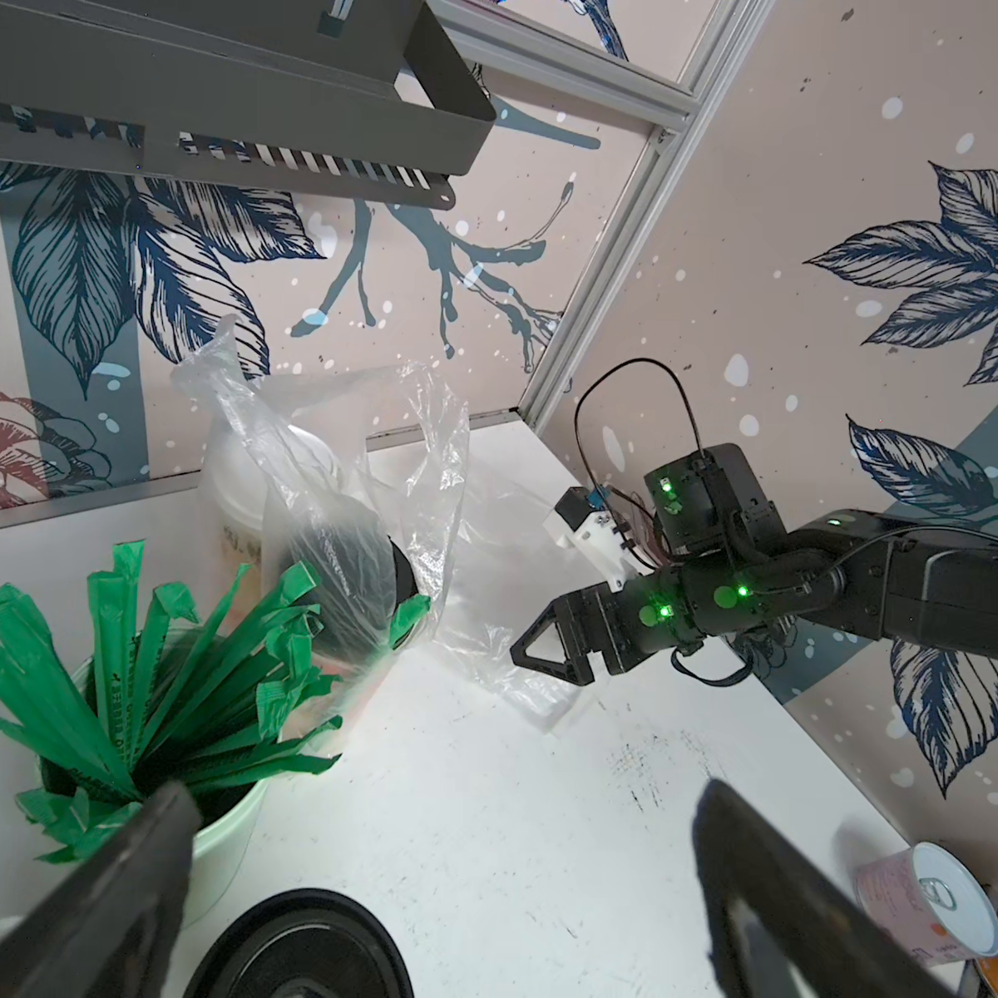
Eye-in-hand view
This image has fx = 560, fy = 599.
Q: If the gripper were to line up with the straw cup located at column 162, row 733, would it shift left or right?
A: left
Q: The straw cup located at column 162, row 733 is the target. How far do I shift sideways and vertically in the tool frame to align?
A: 5.7 in to the left; 5.9 in down.
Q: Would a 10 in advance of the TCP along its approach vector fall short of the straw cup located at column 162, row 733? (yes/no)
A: No.
